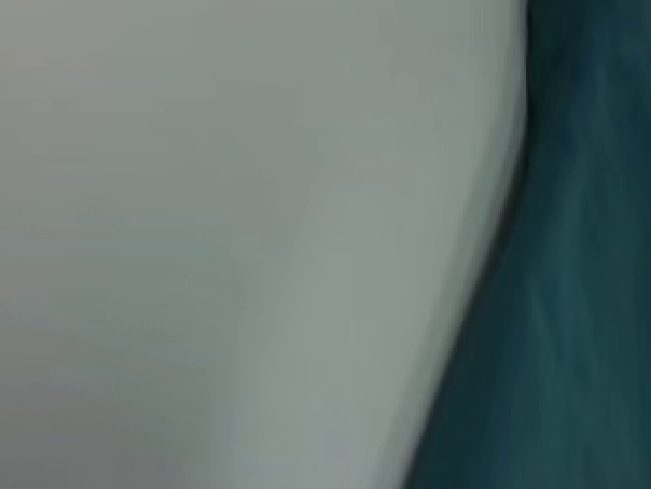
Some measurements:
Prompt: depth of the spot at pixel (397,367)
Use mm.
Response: about 239mm

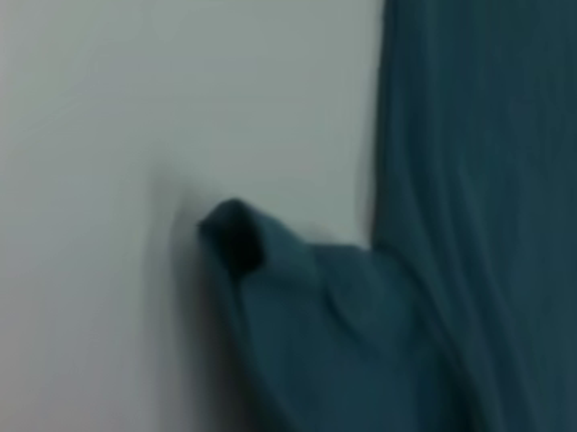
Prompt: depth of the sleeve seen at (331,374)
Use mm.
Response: about 244mm

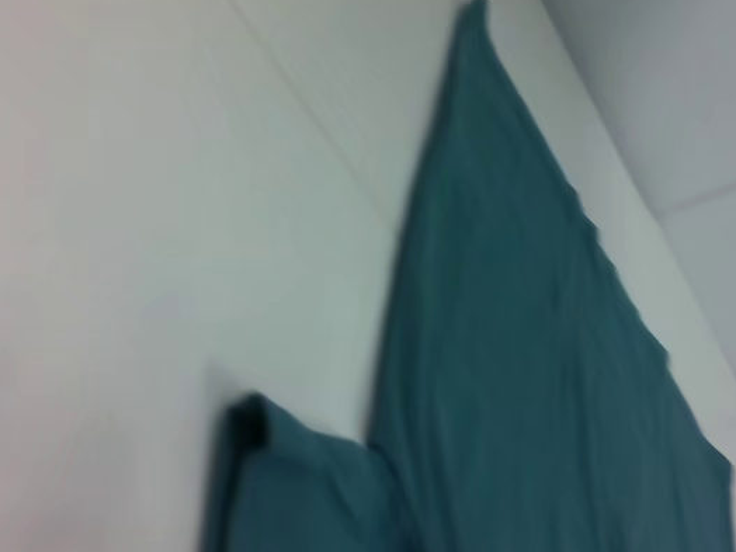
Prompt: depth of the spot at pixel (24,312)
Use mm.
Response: about 202mm

